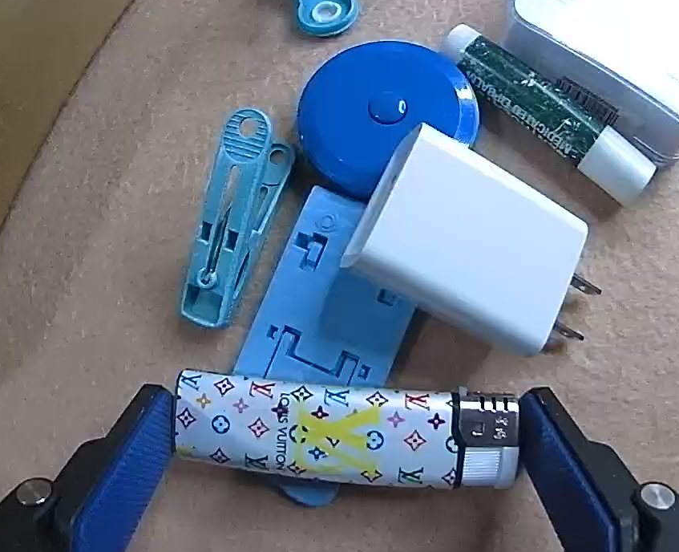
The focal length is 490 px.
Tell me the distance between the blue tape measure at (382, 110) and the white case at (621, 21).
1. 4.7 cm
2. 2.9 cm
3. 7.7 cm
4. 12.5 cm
3
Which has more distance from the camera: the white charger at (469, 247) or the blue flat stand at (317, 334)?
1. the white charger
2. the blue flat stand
2
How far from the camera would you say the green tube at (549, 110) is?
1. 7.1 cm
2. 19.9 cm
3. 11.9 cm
3
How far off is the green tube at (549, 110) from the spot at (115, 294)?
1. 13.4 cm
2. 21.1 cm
1
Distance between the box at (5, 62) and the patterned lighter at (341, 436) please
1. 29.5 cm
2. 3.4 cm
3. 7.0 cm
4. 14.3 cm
4
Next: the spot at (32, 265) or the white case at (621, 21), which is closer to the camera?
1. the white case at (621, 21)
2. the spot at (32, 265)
1
